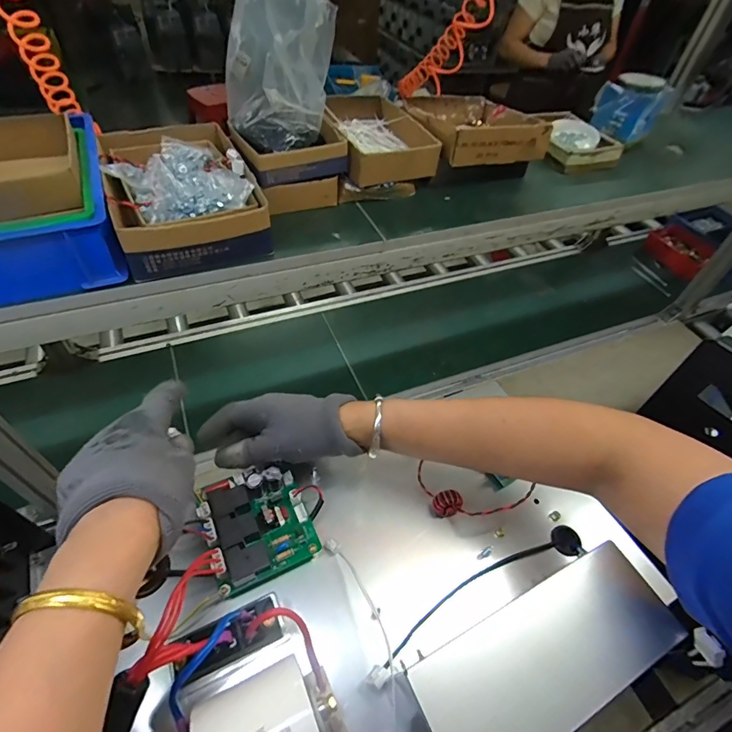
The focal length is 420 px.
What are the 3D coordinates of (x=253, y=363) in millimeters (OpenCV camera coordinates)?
(-272, -5, 1030)

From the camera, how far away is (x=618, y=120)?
0.860 m

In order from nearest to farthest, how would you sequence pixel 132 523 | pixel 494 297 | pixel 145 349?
pixel 132 523
pixel 145 349
pixel 494 297

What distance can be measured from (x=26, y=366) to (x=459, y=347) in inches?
43.37

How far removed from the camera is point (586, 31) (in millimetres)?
1602

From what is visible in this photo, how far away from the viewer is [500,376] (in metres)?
1.003

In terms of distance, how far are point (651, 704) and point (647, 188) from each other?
1.053 meters

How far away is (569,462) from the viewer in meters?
0.344

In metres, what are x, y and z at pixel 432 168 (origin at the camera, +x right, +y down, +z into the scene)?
(0.102, -0.304, 0.653)

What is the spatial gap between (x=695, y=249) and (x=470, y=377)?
1.039 meters

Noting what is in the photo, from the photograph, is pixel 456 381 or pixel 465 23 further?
pixel 465 23

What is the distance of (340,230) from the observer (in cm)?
60.8

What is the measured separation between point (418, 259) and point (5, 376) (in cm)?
87.9

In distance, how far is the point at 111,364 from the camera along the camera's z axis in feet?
2.992

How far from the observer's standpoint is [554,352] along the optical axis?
43.87 inches

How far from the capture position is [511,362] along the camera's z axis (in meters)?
1.060

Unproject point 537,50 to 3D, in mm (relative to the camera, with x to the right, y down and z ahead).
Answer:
(672, -1236, 1666)

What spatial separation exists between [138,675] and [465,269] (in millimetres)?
1220

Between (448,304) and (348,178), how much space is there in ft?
2.307

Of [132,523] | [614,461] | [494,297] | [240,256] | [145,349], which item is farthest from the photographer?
[494,297]

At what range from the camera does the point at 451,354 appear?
132.5 centimetres

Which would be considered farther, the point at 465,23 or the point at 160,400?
the point at 465,23

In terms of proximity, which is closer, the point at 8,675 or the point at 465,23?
the point at 8,675
